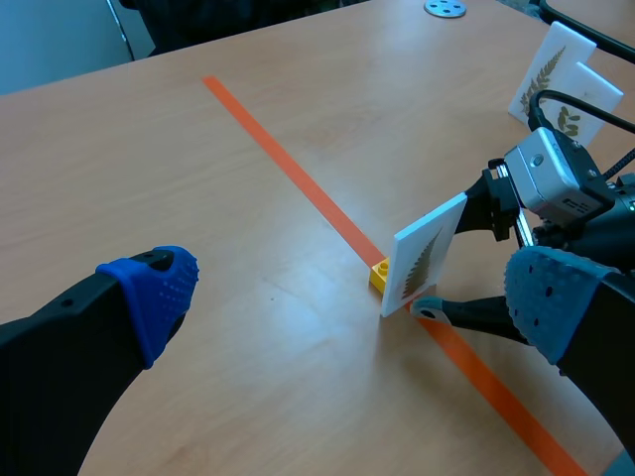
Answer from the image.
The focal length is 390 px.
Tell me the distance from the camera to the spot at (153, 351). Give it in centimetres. 9.6
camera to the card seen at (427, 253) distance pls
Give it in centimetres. 27.4
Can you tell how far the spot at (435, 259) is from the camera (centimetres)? 29.2
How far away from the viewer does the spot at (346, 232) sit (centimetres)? 37.3
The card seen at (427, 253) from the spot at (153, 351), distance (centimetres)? 21.4
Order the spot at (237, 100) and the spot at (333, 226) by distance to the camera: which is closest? spot at (333, 226)
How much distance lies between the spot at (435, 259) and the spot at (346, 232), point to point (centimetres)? 10.3
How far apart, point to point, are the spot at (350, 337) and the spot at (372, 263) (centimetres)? 7.5
